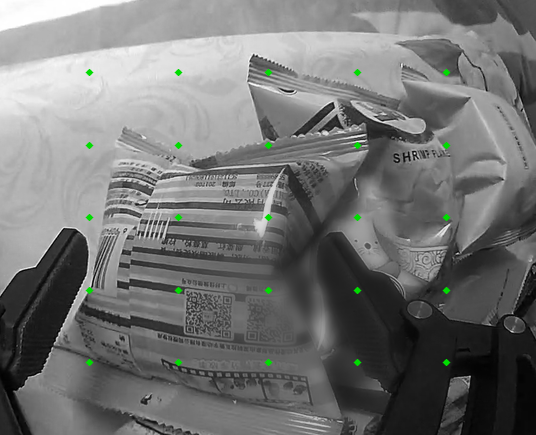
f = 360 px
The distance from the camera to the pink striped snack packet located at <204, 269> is 0.10 m.
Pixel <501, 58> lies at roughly 0.40 m from the camera.
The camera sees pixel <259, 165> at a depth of 0.11 m.
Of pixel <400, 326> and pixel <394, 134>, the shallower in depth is pixel <400, 326>.
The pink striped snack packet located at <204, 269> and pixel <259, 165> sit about 0.04 m from each other.
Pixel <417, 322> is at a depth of 0.08 m.
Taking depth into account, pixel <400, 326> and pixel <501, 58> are 0.50 m apart.
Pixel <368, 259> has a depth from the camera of 0.13 m.
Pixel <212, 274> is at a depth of 0.10 m.
